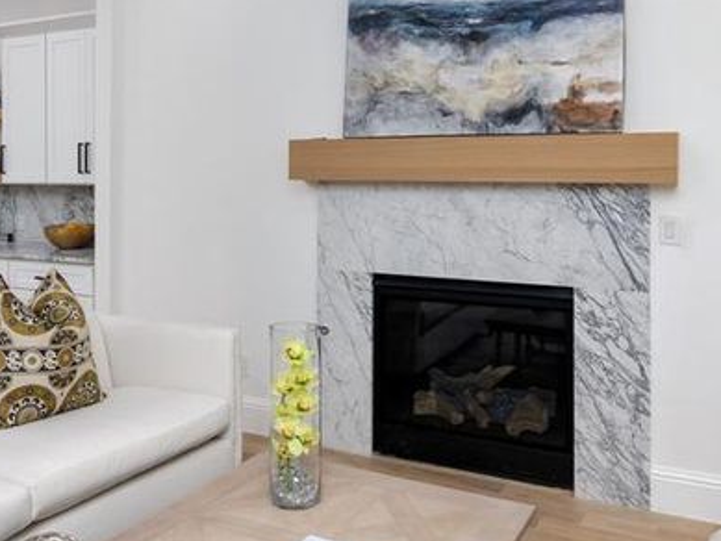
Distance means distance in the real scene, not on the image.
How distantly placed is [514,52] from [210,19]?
1647 mm

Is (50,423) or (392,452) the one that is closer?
(50,423)

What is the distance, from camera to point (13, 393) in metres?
2.69

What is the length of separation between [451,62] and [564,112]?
54 cm

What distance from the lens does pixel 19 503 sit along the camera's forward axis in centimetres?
225

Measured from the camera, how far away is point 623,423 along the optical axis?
3.41m

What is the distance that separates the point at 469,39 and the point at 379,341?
1.44m

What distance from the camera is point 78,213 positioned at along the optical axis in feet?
17.7

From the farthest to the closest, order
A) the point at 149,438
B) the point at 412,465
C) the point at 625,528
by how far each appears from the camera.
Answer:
the point at 412,465 > the point at 625,528 > the point at 149,438

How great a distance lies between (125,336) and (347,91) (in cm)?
148

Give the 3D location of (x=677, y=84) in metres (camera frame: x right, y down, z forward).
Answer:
(1.24, -0.74, 3.18)

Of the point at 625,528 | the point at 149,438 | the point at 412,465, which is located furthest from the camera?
the point at 412,465

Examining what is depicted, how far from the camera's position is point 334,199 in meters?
3.84

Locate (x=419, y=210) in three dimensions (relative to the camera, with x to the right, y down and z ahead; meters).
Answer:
(0.26, -0.29, 3.67)

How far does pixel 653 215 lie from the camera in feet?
10.7

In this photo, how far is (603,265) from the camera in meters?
3.36

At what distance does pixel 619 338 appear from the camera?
11.0ft

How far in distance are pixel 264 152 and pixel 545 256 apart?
4.84ft

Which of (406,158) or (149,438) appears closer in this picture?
(149,438)

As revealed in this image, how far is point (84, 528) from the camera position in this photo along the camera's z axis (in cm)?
252

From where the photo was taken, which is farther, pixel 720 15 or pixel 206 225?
pixel 206 225

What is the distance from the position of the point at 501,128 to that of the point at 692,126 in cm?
73

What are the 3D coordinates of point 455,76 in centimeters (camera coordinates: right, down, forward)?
(41, -85, 346)
